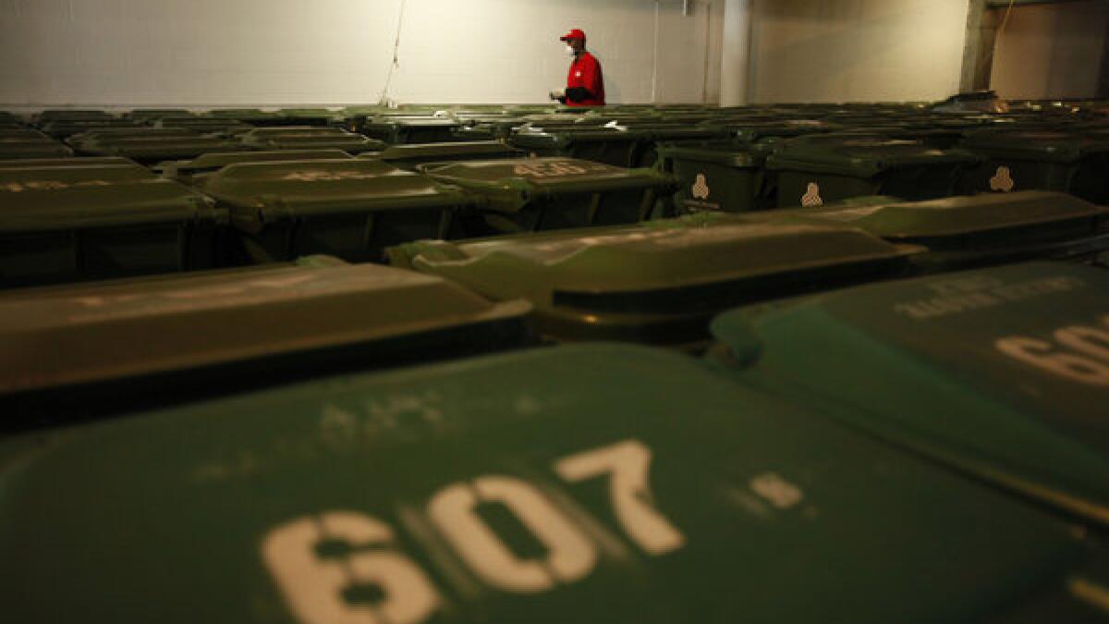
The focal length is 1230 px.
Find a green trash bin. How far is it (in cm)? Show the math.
Pixel: (655, 274)
Endpoints: (398, 264), (913, 251)
Size in pixels = sqrt((913 - 398)**2 + (264 - 251)**2) = 515 px
Actual size ~ 53.4 cm
Depth = focal length * actual size / size in pixels = 1230 * 53.4 / 515 = 127.5 cm
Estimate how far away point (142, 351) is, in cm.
102.4
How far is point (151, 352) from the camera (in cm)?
102.4
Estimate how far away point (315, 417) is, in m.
0.909
